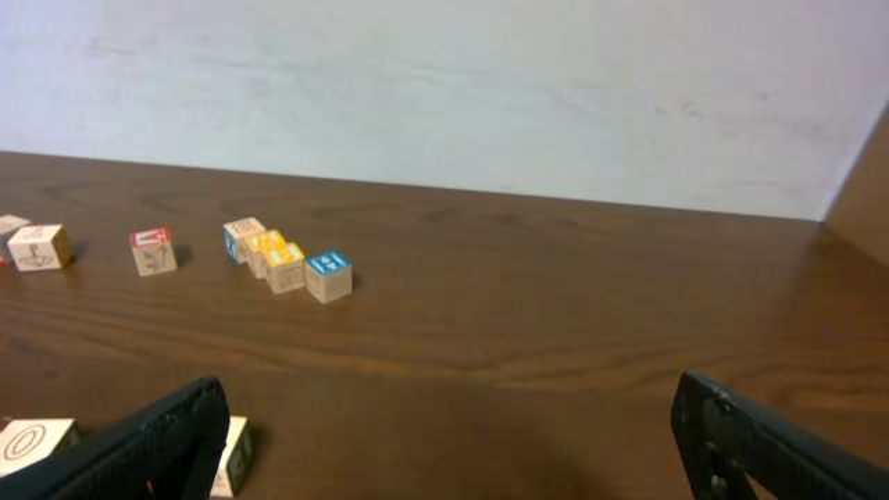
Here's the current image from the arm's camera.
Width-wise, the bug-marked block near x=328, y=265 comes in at 4.0 centimeters.
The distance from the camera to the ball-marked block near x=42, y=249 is 37.8 centimeters.
